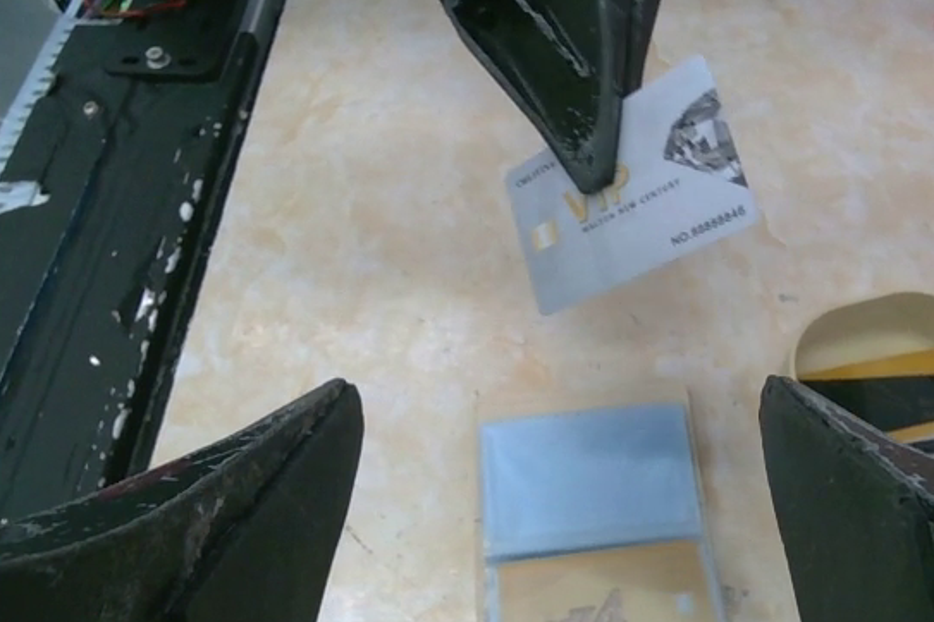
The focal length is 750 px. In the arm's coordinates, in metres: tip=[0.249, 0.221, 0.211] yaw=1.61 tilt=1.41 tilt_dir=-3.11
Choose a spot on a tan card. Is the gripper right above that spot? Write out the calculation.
Tan card: at (608, 610)
Going straight down, the gripper lands at: (545, 577)
Error right in the picture: about 0.025 m
Error up in the picture: about -0.014 m
Picture right, in the arm's axes = (cos(yaw), sin(yaw)) = (cos(1.61), sin(1.61)) = (-0.039, 0.999)
Picture up, in the arm's axes = (-sin(yaw), cos(yaw)) = (-0.999, -0.039)
Move = error right * picture right + error up * picture up = 0.025 * (-0.039, 0.999) + (-0.014) * (-0.999, -0.039) = (0.013, 0.026) m
Target = tip + move = (0.249, 0.221) + (0.013, 0.026) = (0.262, 0.247) m
Distance to move = sqrt(0.013^2 + 0.026^2) = 0.029 m
Lined up (within 0.02 m)? 0.029 >= 0.02, so no
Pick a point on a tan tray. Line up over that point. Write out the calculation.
Tan tray: at (905, 322)
Going straight down, the gripper lands at: (545, 577)
Error right in the picture: about 0.174 m
Error up in the picture: about 0.116 m
Picture right, in the arm's axes = (cos(yaw), sin(yaw)) = (cos(1.61), sin(1.61)) = (-0.039, 0.999)
Picture up, in the arm's axes = (-sin(yaw), cos(yaw)) = (-0.999, -0.039)
Move = error right * picture right + error up * picture up = 0.174 * (-0.039, 0.999) + 0.116 * (-0.999, -0.039) = (-0.123, 0.169) m
Target = tip + move = (0.249, 0.221) + (-0.123, 0.169) = (0.126, 0.390) m
Distance to move = sqrt((-0.123)^2 + 0.169^2) = 0.209 m
Lined up before moving (within 0.02 m)? 0.209 >= 0.02, so no
